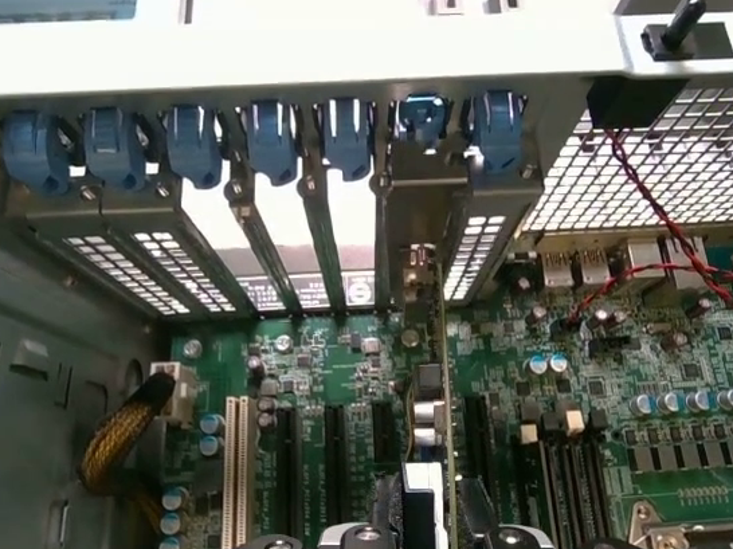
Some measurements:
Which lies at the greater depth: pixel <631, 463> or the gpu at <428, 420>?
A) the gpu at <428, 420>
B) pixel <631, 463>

B) pixel <631, 463>

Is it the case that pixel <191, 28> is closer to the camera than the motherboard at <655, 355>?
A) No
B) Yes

B) Yes

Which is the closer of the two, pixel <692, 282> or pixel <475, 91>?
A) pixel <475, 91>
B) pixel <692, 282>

A) pixel <475, 91>

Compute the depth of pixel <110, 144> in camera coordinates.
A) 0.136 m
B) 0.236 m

A) 0.136 m

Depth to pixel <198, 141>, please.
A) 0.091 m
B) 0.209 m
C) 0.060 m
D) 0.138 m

D) 0.138 m

